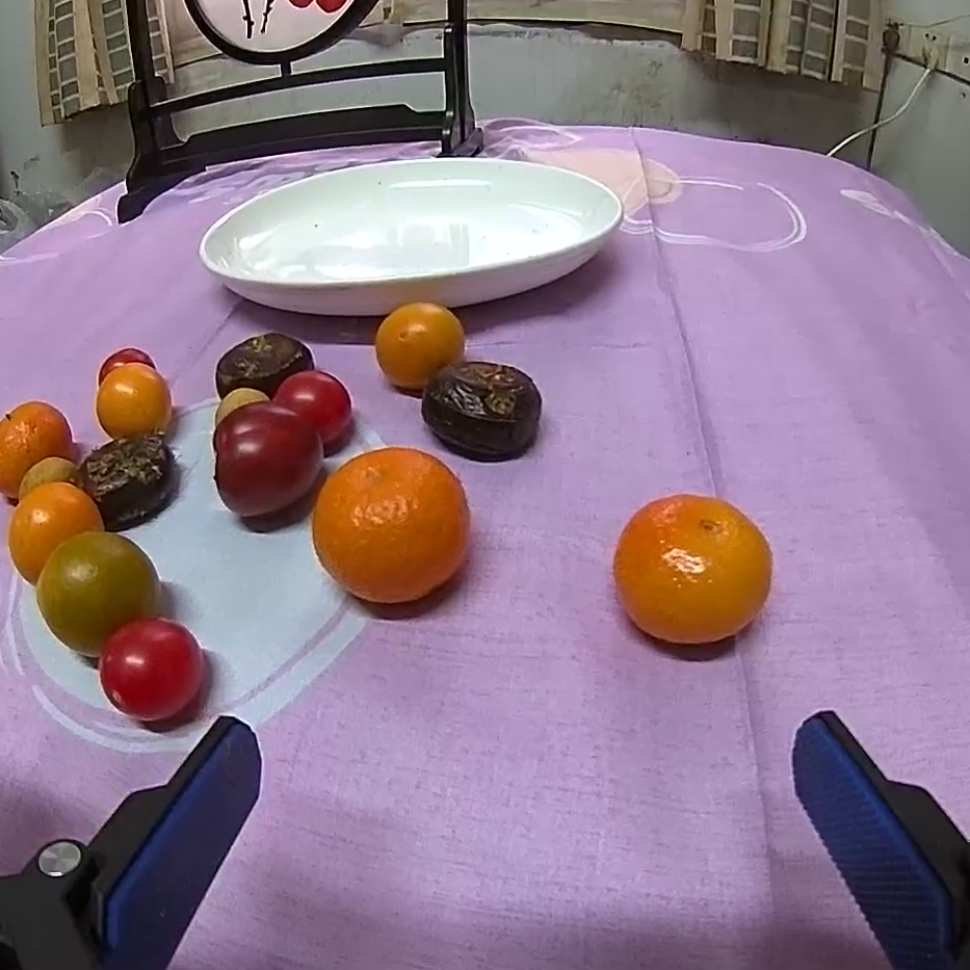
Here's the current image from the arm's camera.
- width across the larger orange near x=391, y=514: 4cm
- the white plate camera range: 38cm
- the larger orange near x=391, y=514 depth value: 17cm
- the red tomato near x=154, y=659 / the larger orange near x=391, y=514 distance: 7cm
